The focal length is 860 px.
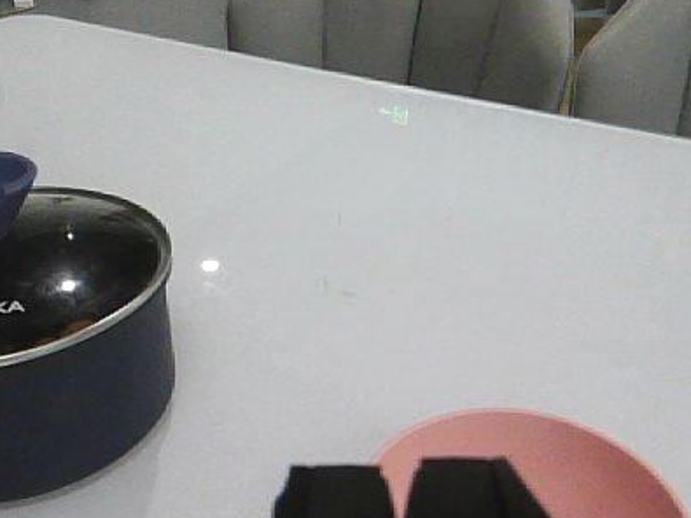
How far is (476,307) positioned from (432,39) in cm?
71.8

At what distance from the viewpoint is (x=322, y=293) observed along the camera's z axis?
1.906 feet

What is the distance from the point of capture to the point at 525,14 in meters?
1.07

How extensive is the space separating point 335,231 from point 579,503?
0.33m

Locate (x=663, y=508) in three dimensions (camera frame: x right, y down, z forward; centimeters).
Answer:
(13.1, 10.3, 34.8)

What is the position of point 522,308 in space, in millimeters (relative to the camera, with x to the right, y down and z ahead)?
(117, 33, 566)

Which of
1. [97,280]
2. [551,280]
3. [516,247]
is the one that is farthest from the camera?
[516,247]

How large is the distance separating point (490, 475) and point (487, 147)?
0.71m

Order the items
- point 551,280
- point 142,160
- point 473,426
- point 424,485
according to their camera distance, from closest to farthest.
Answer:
point 424,485 < point 473,426 < point 551,280 < point 142,160

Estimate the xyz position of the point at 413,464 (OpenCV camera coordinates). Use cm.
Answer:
(3.0, 9.1, 37.9)

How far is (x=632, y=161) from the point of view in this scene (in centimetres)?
77.1

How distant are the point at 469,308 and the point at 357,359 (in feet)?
0.31

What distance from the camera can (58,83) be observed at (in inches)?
36.46

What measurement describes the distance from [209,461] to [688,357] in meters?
0.29

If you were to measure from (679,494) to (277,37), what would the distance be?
0.93 m

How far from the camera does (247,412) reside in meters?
0.47

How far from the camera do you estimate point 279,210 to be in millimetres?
685

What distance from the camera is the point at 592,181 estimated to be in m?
0.74

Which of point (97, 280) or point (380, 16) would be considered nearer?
point (97, 280)

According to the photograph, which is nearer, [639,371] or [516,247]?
[639,371]

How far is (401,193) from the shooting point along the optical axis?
715 mm

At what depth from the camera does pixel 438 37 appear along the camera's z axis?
3.919 ft

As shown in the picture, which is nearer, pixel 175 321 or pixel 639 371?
pixel 639 371
